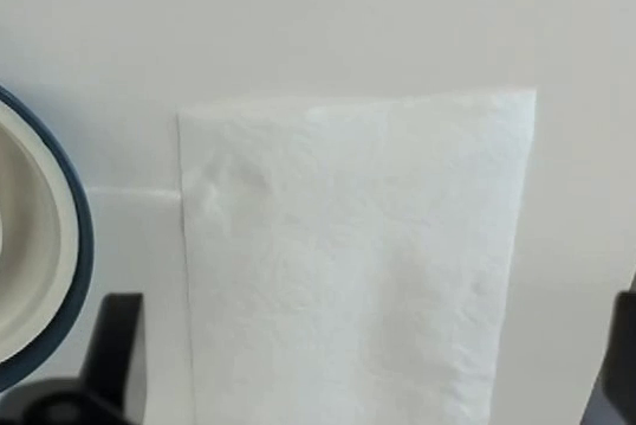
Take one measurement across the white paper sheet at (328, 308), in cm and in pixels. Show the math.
Real size ≈ 18.1 cm
Opposite edges: (190, 314), (506, 301)
Size in pixels = √((506 − 190)² + (314 − 301)²) = 316 px
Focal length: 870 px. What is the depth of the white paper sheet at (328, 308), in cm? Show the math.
Distance from the camera = focal length × real size ÷ size in pixels = 870 × 18.1 ÷ 316 = 49.8 cm
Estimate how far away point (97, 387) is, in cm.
12.4
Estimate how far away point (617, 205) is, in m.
0.474
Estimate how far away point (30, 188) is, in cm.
36.8
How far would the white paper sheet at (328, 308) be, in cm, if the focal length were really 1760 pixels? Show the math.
Distance from the camera = focal length × real size ÷ size in pixels = 1760 × 18.1 ÷ 316 = 100.8 cm
